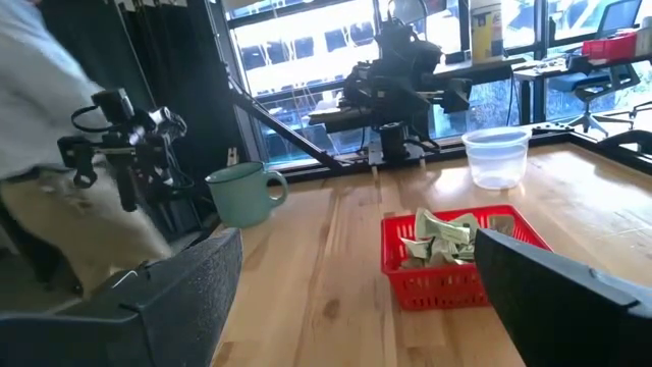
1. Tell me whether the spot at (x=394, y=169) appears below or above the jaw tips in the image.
above
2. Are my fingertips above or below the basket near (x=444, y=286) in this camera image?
above
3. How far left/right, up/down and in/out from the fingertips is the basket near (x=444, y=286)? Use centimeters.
right 9.8 centimetres, down 14.6 centimetres, forward 16.6 centimetres
